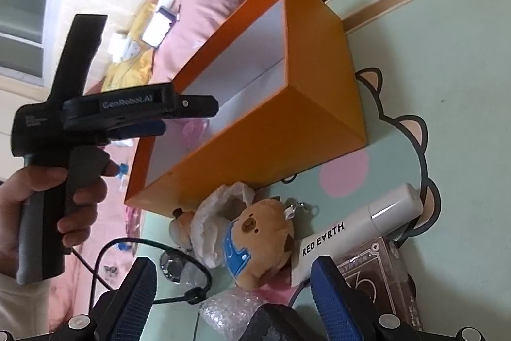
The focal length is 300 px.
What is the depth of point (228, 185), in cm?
21.7
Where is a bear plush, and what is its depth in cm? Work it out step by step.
Pixel: (261, 239)
Endpoints: (230, 271), (287, 215)
Size in pixels = √((287 - 230)² + (271 - 215)²) = 80 px
Actual size ≈ 4.9 cm
Distance from the camera = focal length · actual size / size in pixels = 300 · 4.9 / 80 = 18.4 cm
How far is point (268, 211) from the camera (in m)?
0.18
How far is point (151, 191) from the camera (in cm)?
24.1
